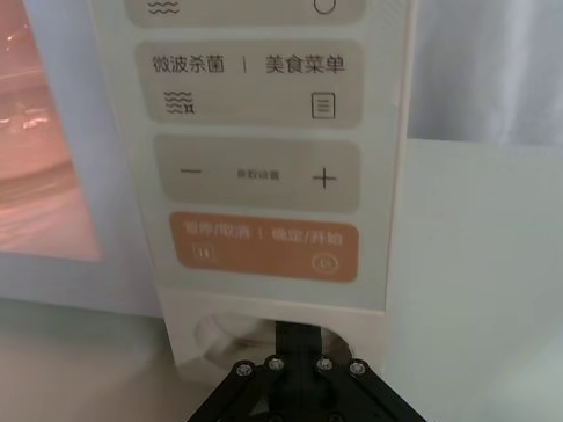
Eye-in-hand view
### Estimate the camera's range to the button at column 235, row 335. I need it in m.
0.168

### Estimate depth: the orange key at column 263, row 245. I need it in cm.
14.3

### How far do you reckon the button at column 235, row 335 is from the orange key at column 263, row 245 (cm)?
4.7

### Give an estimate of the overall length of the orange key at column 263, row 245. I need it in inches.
2.3

